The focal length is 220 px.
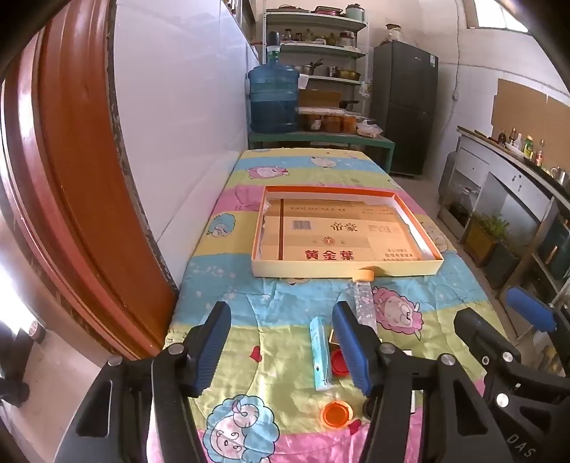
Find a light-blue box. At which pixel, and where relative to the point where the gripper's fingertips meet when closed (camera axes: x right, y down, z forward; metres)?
(321, 356), offset (0.040, 0.076, 0.072)

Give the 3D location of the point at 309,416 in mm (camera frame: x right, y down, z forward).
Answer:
(26, 163, 166)

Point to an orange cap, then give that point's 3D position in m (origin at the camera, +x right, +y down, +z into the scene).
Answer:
[337,413], at (0.053, 0.161, 0.164)

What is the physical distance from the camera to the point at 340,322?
0.104 metres

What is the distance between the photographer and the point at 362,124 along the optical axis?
103.0cm

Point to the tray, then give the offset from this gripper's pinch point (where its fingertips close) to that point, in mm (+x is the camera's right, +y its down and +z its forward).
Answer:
(342, 271), offset (82, -4, 161)

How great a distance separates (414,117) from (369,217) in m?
2.059

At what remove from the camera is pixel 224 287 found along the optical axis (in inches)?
11.38

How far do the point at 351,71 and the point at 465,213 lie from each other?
1.636 m

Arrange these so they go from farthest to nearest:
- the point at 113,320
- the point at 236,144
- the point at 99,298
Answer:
the point at 236,144 > the point at 113,320 > the point at 99,298

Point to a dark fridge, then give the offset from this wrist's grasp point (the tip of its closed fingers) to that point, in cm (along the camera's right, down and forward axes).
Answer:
(404, 107), offset (118.2, -139.9, 141.2)

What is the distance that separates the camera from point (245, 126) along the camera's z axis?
92.2 cm

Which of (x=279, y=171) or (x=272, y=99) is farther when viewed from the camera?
(x=272, y=99)

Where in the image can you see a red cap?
(340,362)

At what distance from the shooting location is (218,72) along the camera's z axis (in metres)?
0.415

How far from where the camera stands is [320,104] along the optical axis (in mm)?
1037

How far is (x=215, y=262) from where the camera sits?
326 mm

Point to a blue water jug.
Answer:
(273,100)

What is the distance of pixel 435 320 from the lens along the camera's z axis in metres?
0.238

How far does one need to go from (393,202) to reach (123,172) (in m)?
0.505

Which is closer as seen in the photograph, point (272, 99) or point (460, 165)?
point (272, 99)

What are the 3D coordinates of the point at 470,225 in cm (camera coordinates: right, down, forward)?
(124.9, -15.2, 105.0)

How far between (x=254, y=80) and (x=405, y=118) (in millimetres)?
1619
